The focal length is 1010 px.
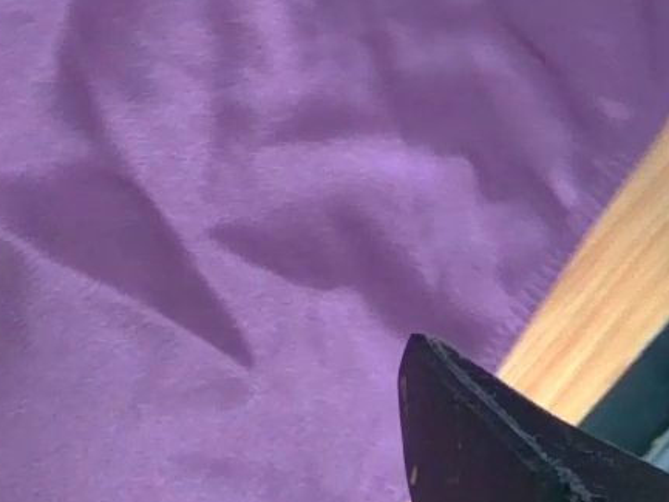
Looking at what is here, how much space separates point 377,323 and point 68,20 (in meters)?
0.110

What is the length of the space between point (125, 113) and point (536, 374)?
137 millimetres

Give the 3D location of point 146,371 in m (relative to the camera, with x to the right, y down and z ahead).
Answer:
(-0.046, 0.029, 0.237)

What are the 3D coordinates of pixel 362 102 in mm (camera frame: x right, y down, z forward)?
(6, -39, 268)

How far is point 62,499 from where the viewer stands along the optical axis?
22.7 centimetres

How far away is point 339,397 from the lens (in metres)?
0.262

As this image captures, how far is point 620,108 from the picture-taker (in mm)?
310

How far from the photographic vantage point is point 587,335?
0.301m

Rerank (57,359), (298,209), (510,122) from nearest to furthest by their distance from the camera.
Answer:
(57,359) → (298,209) → (510,122)

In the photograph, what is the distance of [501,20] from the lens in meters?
0.291

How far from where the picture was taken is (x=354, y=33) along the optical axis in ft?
0.878

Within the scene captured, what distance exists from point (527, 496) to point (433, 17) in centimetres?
20.2

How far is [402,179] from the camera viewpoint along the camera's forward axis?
27.3cm

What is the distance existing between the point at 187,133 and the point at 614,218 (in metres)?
0.134

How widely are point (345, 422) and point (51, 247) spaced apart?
3.49 inches

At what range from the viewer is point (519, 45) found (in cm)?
29.3

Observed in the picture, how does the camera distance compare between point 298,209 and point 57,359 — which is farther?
point 298,209

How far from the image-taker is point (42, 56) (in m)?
0.228

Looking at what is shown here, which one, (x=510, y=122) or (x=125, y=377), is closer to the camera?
(x=125, y=377)

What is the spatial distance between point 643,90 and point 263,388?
150 millimetres

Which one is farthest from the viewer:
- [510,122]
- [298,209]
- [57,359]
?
[510,122]

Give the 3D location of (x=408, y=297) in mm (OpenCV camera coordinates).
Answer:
(18, 12, 273)
